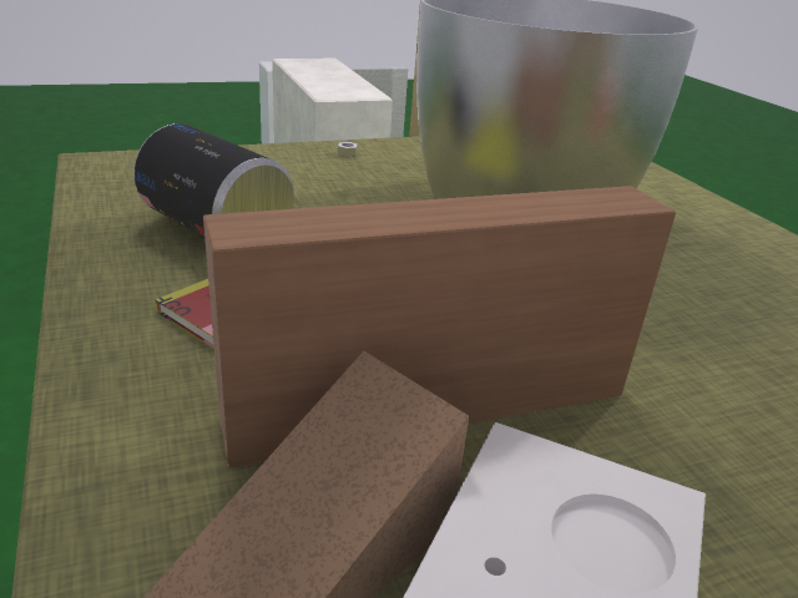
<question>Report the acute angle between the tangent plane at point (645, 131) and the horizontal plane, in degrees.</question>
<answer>85°</answer>
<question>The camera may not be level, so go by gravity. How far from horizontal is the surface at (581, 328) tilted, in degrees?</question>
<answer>90°</answer>
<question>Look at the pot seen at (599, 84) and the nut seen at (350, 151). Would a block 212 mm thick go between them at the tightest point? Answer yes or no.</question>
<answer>No</answer>
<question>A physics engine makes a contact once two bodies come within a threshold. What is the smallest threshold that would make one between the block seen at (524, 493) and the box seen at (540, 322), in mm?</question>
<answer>44 mm</answer>
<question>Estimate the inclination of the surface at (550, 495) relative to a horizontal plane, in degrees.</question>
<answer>0°</answer>
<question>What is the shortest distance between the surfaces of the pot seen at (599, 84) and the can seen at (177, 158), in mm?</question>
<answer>122 mm</answer>
